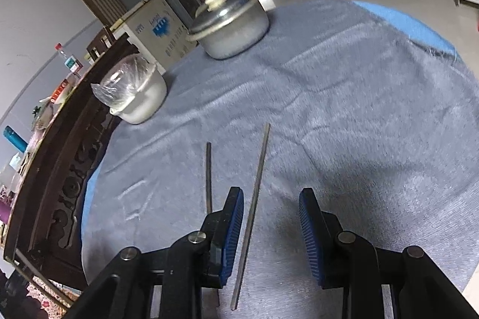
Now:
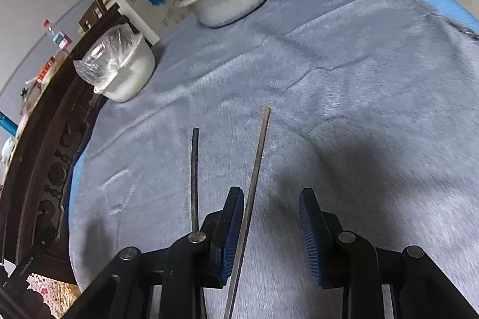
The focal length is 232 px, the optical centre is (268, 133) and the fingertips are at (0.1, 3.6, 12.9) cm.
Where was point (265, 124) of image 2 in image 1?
[266, 136]
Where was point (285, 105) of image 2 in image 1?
[282, 120]
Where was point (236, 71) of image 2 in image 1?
[241, 96]
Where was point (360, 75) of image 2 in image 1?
[340, 94]
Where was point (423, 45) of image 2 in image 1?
[392, 65]
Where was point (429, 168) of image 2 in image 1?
[394, 158]
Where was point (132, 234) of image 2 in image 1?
[148, 234]
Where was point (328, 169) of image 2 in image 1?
[316, 167]
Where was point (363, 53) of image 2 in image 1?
[343, 77]
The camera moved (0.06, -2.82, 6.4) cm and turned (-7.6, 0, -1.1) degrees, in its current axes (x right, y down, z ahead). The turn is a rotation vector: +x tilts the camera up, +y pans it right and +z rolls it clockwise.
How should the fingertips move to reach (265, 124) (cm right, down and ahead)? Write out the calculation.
In image 1: (266, 136)
Lens distortion: small
Corrected for the turn = (266, 136) rotated by (7.6, 0, 1.1) degrees = (266, 105)
Shift in y = 105 − 124 = -19 px
Pixels from centre = 105 − 133 = -28 px
Depth = (focal length × move down − pixels from centre × move ahead) / shift = (232 × (-2.82) − (-28) × 6.4) / (-19) = (-654.24 − (-179.2)) / (-19) = -475.04 / (-19) = 25.0 cm
Right of the camera = (x − centre x) × depth / focal length = (265 − 268) × 25.0 / 232 = -0.3 cm
Down from the camera = (y − centre y) × depth / focal length = (124 − 133) × 25.0 / 232 = -1.0 cm
From the fingertips = (right, down, depth) − fingertips = (-0.3, -1.0, 25.0) − (0.1, 3.6, 12.9) = (-0.4, -4.6, 12.1) cm
Between the fingers? no
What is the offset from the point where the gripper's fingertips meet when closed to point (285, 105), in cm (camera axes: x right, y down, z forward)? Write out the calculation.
In image 1: (282, 120)
Lens distortion: too large to triangulate
Depth ≈ 25.4 cm
Right of the camera = (x − centre x) × depth / focal length = (285 − 268) × 25.4 / 232 = 1.9 cm
Down from the camera = (y − centre y) × depth / focal length = (105 − 133) × 25.4 / 232 = -3.1 cm
From the fingertips = (right, down, depth) − fingertips = (1.9, -3.1, 25.4) − (0.1, 3.6, 12.9) = (1.8, -6.7, 12.5) cm
Between the fingers? no
